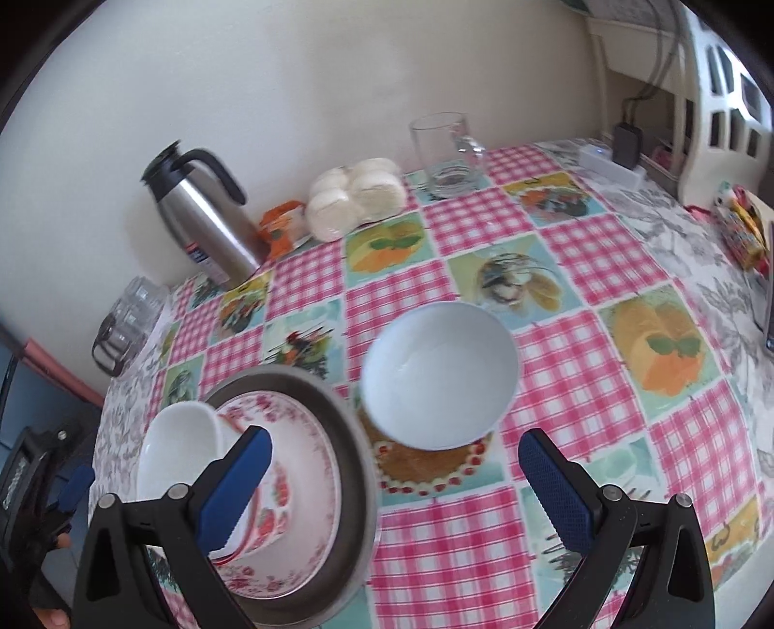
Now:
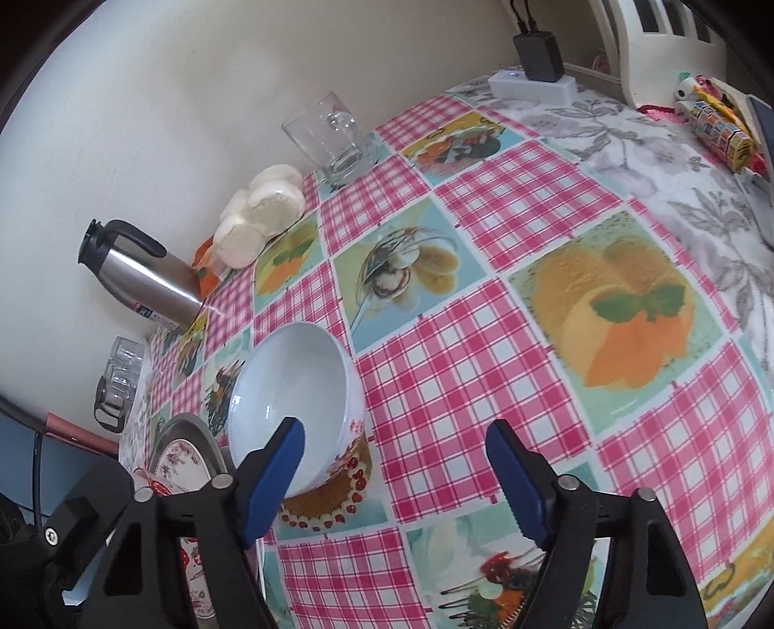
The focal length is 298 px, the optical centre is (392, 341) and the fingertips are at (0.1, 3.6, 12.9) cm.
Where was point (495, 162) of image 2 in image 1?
[584, 223]
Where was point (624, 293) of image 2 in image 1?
[666, 337]
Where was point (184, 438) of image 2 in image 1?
[275, 390]
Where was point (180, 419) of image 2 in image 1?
[264, 371]
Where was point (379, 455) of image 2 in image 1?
[500, 424]
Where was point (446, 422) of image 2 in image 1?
[555, 402]
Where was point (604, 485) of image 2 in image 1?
[653, 453]
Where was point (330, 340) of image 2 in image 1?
[496, 324]
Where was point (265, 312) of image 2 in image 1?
[362, 288]
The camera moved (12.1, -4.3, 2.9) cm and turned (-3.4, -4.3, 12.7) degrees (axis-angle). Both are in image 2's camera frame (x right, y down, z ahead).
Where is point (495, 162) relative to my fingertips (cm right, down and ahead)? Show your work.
Same point in image 1: (584, 223)
Lens distortion: too large to triangulate
Depth by eye: about 23.4 cm
Right of the camera: about 9.8 cm
Down from the camera: about -17.0 cm
Offset = (right, down, depth) - fingertips = (9.8, -17.0, 23.4) - (0.1, 3.6, 12.9) = (9.7, -20.6, 10.5) cm
Between the fingers? no
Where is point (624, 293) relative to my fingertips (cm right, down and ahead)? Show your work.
Same point in image 1: (666, 337)
Lens distortion: too large to triangulate
Depth by eye: about 14.0 cm
Right of the camera: about 14.3 cm
Down from the camera: about -2.9 cm
Offset = (right, down, depth) - fingertips = (14.3, -2.9, 14.0) - (0.1, 3.6, 12.9) = (14.2, -6.5, 1.1) cm
Between the fingers? no
